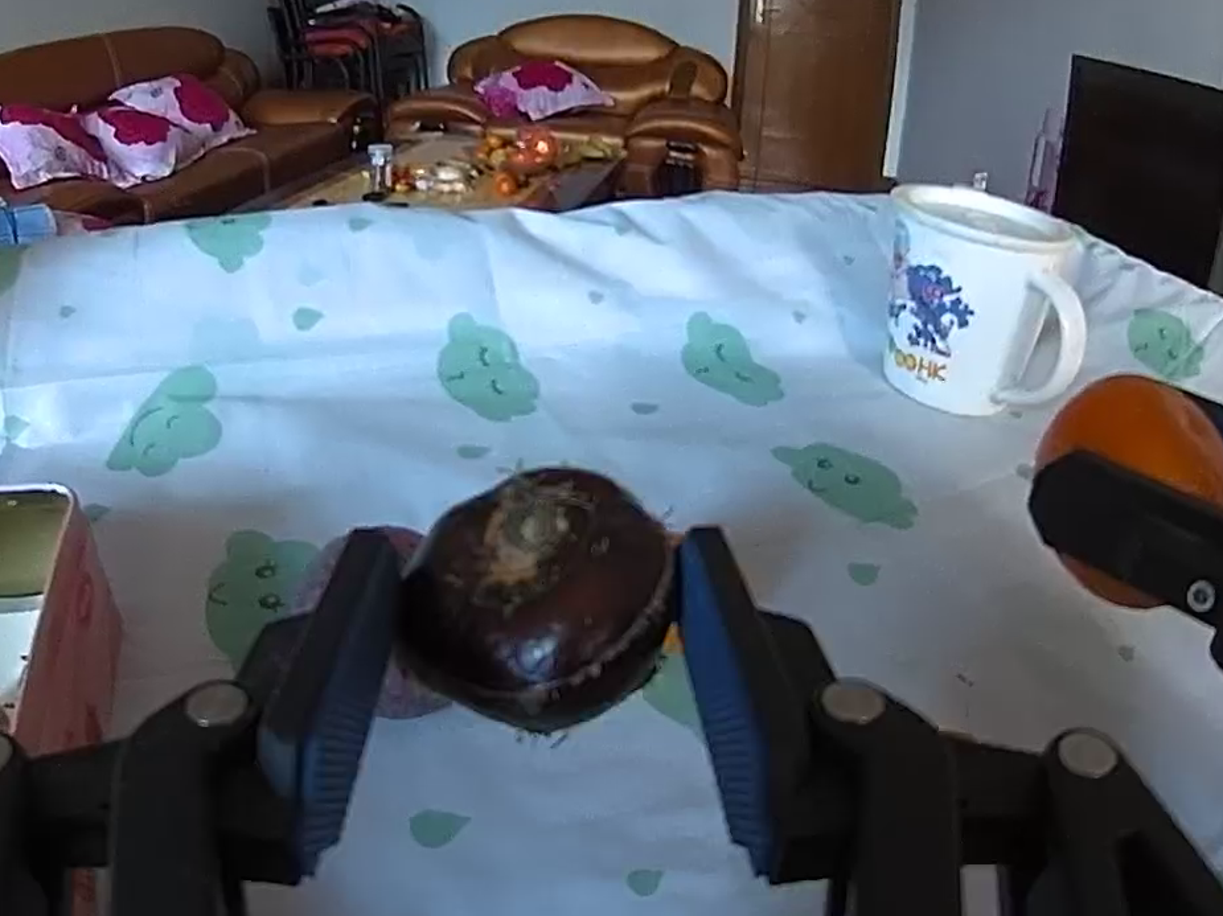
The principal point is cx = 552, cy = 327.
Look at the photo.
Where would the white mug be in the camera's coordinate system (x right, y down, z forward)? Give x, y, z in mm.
(202, -35, 325)

